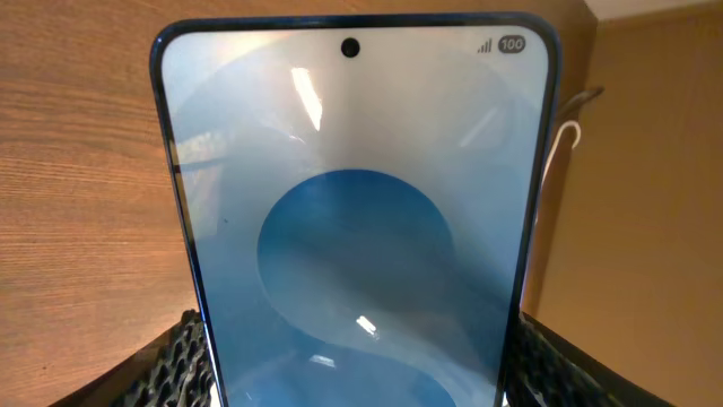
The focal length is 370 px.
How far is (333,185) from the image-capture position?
0.077 meters

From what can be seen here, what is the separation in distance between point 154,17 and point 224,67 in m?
0.254

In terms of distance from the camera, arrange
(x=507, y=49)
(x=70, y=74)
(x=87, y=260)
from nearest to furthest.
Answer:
(x=507, y=49) → (x=70, y=74) → (x=87, y=260)

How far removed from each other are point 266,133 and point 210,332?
0.052m

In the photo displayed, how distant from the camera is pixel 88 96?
0.245 m

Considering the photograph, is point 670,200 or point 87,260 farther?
point 670,200

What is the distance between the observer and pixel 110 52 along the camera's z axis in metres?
0.249

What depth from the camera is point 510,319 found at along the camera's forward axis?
0.285 feet

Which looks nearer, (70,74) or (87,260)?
(70,74)

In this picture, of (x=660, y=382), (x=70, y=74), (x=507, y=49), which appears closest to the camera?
(x=507, y=49)

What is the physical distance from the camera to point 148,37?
0.859 feet

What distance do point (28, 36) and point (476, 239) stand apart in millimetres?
290

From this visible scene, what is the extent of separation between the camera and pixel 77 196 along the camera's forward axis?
250 millimetres

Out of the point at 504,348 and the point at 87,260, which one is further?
the point at 87,260

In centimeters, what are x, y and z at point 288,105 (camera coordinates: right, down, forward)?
(-1.4, -1.9, 7.2)

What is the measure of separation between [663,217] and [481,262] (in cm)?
85.6

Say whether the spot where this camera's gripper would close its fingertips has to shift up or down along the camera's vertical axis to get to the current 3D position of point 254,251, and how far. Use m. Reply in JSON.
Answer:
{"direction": "up", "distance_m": 0.023}

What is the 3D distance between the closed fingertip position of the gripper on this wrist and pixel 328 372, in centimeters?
1.2

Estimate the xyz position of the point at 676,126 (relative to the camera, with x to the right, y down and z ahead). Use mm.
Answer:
(616, -154, 713)

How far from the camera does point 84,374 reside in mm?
272

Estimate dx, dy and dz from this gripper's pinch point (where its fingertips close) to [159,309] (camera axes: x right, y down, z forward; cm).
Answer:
(-16.6, 5.3, 20.5)

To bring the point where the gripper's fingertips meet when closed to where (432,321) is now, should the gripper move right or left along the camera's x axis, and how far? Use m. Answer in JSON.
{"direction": "right", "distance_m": 0.018}

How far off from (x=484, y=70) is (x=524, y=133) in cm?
1.5

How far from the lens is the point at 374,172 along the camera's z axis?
0.249 feet

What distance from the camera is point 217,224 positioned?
8.2cm

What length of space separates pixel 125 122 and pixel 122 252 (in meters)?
0.097

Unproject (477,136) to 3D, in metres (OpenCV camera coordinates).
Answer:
(0.023, -0.013, 0.072)
